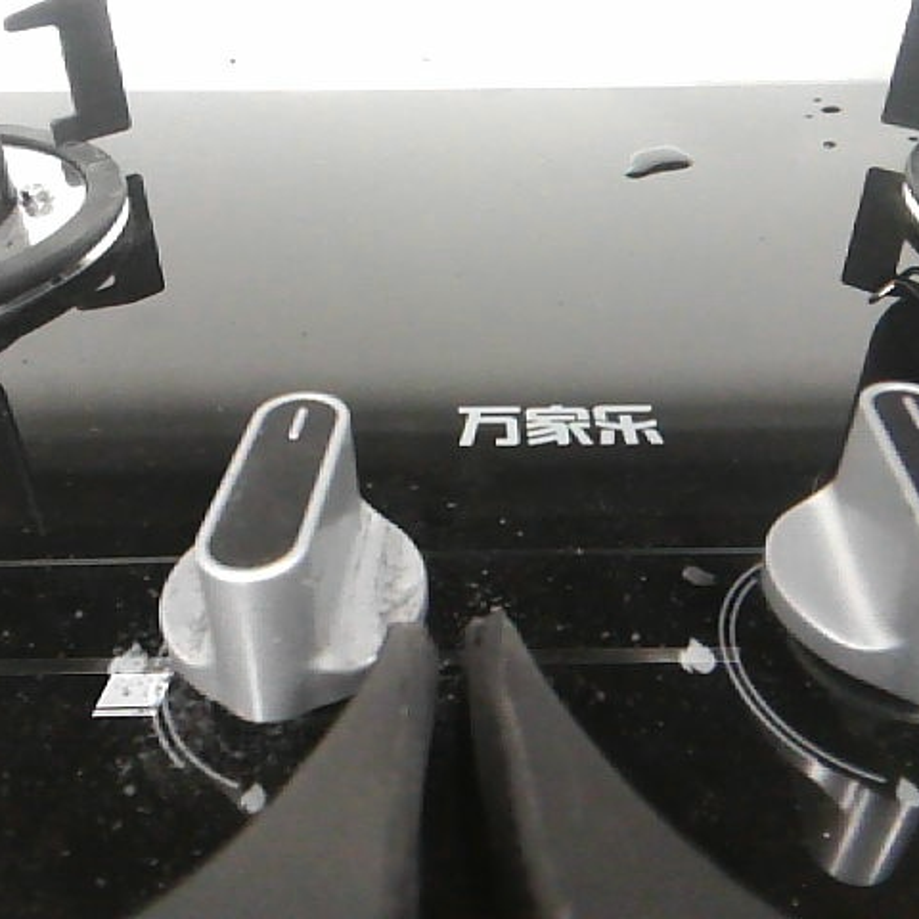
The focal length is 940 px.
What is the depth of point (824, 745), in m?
0.150
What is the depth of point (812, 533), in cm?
15.7
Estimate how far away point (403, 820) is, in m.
0.072
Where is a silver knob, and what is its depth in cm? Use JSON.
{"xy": [290, 556], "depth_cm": 12.8}
